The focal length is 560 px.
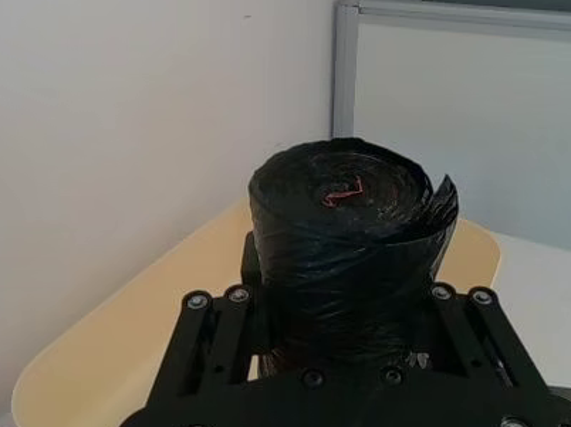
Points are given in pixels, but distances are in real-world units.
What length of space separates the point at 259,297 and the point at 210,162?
0.463 meters

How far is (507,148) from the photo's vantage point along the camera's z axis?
0.745 meters

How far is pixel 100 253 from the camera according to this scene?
0.495 meters

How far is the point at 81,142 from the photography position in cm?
44.8

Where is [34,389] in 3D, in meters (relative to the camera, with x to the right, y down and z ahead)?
(-0.154, 0.108, 0.358)

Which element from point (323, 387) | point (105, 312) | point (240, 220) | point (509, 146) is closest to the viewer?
point (323, 387)

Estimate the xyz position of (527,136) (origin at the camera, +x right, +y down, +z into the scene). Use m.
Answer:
(0.325, -0.103, 0.725)

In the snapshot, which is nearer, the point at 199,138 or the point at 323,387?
the point at 323,387

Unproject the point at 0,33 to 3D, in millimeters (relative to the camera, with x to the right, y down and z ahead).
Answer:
(-182, -116, 371)

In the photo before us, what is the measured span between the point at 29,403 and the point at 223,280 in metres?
0.220

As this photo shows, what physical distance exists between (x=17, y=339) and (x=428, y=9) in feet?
1.980

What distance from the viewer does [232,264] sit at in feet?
1.803

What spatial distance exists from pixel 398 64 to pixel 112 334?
1.765ft

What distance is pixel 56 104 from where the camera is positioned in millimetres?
421

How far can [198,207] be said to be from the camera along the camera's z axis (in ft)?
1.990

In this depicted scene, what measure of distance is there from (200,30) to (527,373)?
488 mm

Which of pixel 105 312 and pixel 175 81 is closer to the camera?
pixel 105 312

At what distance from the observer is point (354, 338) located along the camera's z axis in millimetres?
147

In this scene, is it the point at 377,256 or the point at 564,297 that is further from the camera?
the point at 564,297

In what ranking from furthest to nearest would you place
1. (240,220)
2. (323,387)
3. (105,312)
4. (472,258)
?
(240,220)
(472,258)
(105,312)
(323,387)

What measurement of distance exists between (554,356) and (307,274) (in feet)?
1.384

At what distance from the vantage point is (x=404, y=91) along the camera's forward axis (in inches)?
30.90

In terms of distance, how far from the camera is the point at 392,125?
81.7cm
